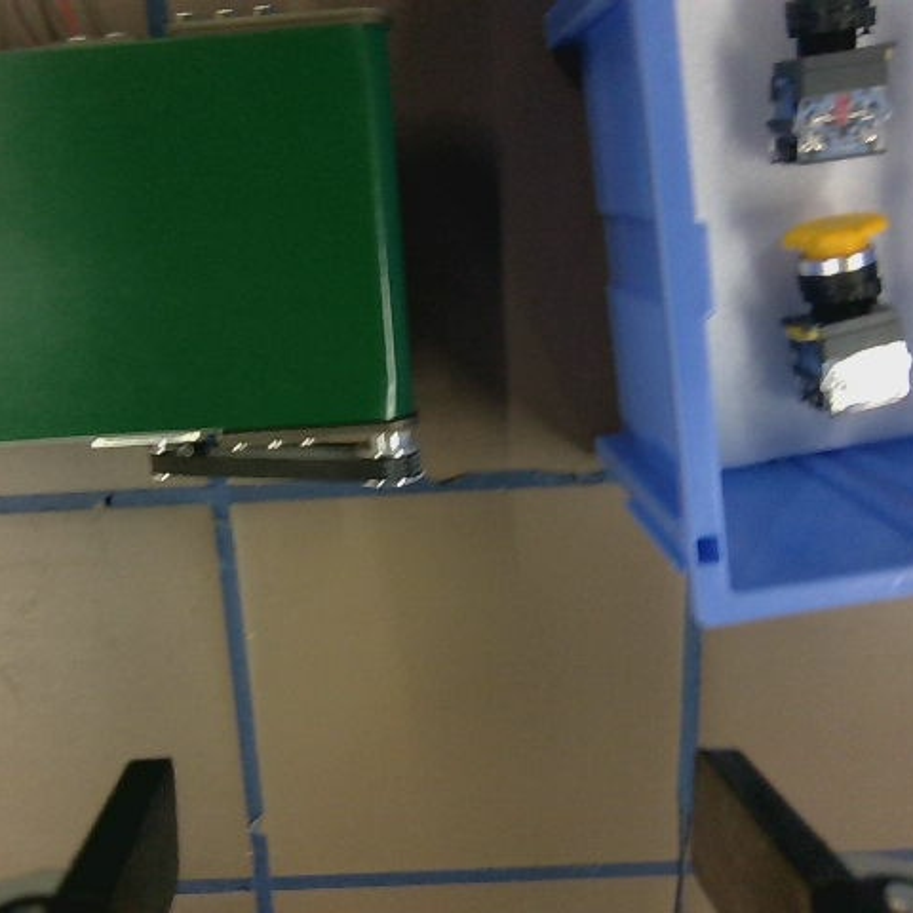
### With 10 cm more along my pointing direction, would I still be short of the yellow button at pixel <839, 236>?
Yep.

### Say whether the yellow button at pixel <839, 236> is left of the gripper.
Nope.

